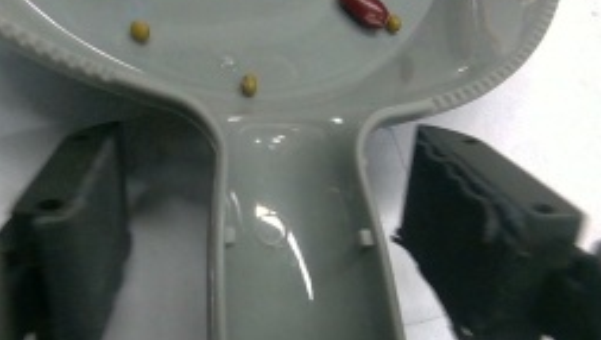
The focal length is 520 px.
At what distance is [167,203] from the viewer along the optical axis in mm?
110

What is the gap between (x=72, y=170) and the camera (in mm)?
69

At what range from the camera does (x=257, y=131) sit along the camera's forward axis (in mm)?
95

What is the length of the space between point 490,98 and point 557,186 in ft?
0.100

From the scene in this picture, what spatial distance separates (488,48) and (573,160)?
5.9cm

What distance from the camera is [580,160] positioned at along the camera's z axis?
0.159m

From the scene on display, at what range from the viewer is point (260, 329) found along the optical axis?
76 millimetres

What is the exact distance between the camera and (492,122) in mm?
154

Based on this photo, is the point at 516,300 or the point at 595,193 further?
the point at 595,193

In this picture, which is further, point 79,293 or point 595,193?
point 595,193

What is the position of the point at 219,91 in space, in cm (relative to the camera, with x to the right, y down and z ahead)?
(-1.8, -1.7, 11.3)

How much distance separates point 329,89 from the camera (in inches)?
4.84

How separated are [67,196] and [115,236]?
16 millimetres

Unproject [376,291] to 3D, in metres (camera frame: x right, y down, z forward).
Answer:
(0.011, 0.019, 0.080)

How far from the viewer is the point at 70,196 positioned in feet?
0.201

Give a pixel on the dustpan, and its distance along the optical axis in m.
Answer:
[290, 284], 0.080 m

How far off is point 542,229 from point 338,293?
0.100 feet

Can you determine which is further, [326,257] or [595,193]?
[595,193]
